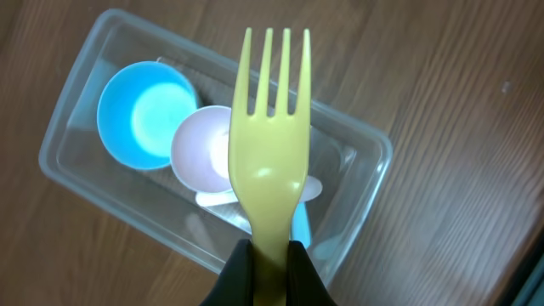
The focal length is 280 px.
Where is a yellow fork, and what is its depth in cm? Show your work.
Position in the image: (269, 139)
Edge pixels: (228, 164), (307, 168)
Size in pixels = sqrt((307 - 228)**2 + (168 - 164)**2) = 79 px
Actual size ~ 2.5 cm
Depth = focal length * actual size / size in pixels = 280 * 2.5 / 79 = 8.9 cm
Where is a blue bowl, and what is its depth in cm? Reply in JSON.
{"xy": [148, 102], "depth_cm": 35.5}
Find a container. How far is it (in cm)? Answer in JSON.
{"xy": [144, 196], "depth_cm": 37.6}
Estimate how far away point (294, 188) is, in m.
0.09
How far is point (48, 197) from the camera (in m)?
0.40
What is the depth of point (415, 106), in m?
0.33
